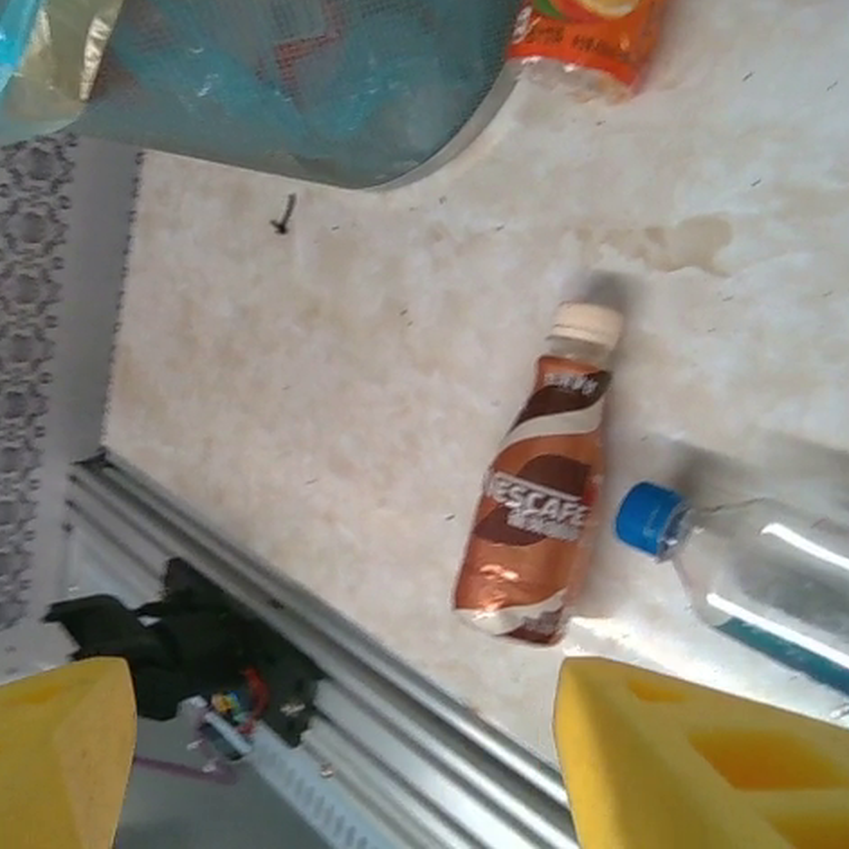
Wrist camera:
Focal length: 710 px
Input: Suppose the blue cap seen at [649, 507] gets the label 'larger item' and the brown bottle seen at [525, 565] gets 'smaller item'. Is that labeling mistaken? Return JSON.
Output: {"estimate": "yes"}
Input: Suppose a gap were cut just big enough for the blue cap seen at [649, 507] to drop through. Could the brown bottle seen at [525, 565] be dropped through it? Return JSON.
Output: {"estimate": "no"}
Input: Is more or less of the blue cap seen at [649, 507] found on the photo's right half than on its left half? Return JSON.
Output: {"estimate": "more"}
